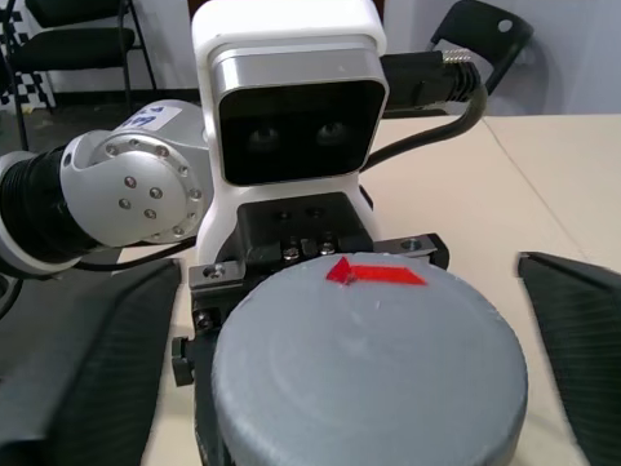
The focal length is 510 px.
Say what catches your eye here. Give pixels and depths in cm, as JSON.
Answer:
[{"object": "lid", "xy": [367, 376], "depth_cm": 7.0}]

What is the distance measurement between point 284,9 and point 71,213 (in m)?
0.157

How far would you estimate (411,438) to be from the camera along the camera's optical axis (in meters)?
0.064

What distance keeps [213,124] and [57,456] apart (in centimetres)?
8.8

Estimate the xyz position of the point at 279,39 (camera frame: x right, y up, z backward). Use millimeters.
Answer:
(-7, 46, -119)

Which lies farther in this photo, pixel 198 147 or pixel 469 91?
pixel 198 147

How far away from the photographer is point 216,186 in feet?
0.523

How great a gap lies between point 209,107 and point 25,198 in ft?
0.505

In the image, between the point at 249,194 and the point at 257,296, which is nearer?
the point at 257,296

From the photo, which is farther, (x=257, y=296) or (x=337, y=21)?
(x=337, y=21)

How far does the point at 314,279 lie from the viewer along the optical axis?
0.086m

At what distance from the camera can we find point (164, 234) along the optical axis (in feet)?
0.799

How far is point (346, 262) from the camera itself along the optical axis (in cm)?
8.9

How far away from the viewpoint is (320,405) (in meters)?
0.067

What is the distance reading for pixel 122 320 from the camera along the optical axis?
73 millimetres

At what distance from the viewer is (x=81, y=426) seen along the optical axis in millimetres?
61

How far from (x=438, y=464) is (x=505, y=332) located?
0.082 feet

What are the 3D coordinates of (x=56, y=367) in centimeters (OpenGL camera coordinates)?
(-3.1, -1.7, -6.3)
